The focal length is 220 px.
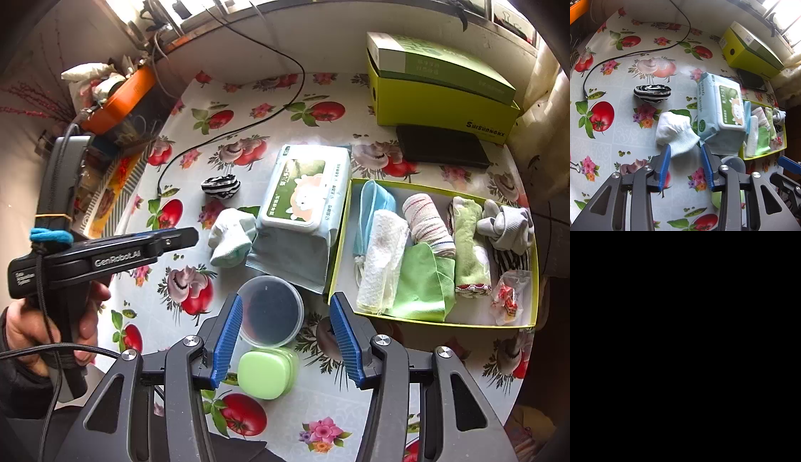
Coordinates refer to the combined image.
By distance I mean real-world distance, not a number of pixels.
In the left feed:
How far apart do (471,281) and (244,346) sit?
27.3cm

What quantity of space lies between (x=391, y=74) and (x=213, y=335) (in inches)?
13.83

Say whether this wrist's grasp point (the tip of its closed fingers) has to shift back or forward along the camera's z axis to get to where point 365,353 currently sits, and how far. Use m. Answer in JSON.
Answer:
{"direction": "back", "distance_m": 0.058}

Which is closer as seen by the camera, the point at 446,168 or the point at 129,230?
the point at 446,168

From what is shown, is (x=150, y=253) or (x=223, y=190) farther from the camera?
(x=223, y=190)

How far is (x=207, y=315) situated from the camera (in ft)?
0.91

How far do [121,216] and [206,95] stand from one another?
1.259 feet

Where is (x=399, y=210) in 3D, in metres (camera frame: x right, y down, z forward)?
(0.134, -0.036, 0.232)

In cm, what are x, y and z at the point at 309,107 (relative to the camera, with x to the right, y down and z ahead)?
(4.8, -26.0, 36.8)

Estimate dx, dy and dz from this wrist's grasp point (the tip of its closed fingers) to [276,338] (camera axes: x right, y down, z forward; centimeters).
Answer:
(-0.9, 5.3, 5.8)

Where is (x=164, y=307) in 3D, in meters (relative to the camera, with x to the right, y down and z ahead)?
(-0.195, 0.106, 0.305)

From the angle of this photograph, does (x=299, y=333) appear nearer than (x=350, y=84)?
Yes

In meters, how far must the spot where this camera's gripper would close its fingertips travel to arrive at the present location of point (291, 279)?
0.10

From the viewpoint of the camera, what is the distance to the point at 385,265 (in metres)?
0.19

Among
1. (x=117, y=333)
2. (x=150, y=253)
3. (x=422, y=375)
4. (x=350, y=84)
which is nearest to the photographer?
(x=422, y=375)

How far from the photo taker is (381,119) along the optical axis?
0.976 ft

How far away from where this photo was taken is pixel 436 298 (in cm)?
17.6

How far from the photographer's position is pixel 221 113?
44.7 cm

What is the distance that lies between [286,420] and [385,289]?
193mm

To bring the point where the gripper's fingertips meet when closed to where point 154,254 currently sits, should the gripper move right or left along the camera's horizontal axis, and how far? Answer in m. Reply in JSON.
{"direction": "left", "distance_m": 0.090}

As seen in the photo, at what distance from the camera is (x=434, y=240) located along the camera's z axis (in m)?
0.18

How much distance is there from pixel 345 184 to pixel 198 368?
0.733 feet

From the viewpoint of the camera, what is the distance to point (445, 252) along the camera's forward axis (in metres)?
0.17

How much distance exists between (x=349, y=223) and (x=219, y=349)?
21.3cm

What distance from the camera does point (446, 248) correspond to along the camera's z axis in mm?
175

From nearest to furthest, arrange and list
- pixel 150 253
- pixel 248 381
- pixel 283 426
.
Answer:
pixel 150 253 → pixel 248 381 → pixel 283 426

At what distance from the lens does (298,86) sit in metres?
0.41
